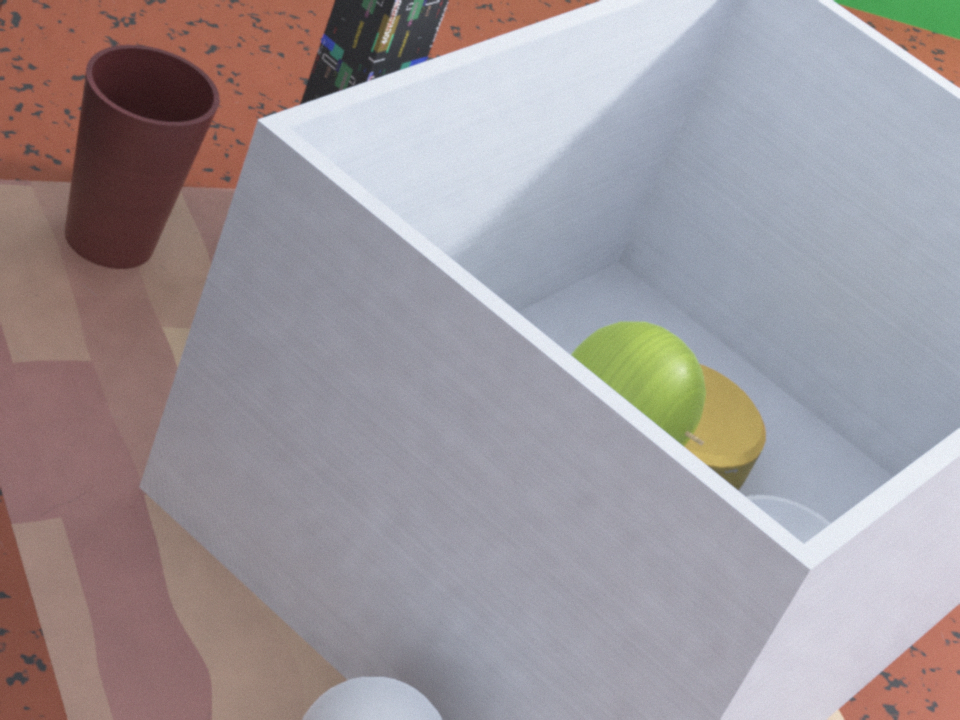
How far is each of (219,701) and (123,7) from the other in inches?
21.95

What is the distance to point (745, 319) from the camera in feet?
4.205

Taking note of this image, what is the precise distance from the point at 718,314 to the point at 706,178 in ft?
0.273

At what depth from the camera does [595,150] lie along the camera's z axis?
3.907 feet

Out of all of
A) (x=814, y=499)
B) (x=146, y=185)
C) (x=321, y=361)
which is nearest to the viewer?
(x=321, y=361)

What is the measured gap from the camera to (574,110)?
44.73 inches

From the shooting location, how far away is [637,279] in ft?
4.329

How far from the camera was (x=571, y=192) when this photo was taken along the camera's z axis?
1202mm

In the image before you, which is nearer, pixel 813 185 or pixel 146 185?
pixel 146 185

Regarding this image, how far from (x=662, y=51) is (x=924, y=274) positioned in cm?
18.9

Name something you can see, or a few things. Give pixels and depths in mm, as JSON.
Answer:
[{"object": "cup", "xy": [134, 150], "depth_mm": 1110}]

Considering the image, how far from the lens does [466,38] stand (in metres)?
1.478

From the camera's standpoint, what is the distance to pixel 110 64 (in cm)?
114.0

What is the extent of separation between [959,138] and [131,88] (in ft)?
1.442

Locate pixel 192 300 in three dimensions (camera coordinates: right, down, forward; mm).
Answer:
(-154, -32, 1170)

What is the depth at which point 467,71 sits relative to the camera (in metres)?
1.016

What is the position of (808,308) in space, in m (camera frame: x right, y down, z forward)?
(0.188, -0.030, 1.252)

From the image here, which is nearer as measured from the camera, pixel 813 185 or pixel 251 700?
pixel 251 700
